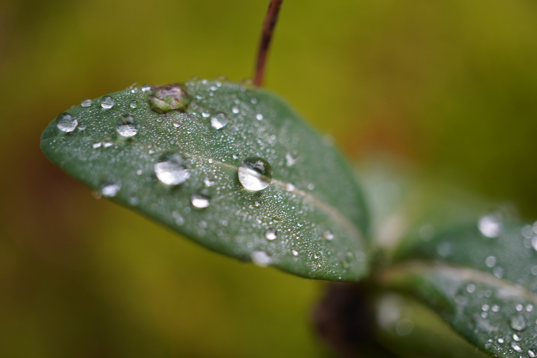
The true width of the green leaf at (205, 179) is 1.0 centimeters.
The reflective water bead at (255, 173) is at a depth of 2.8 centimeters.
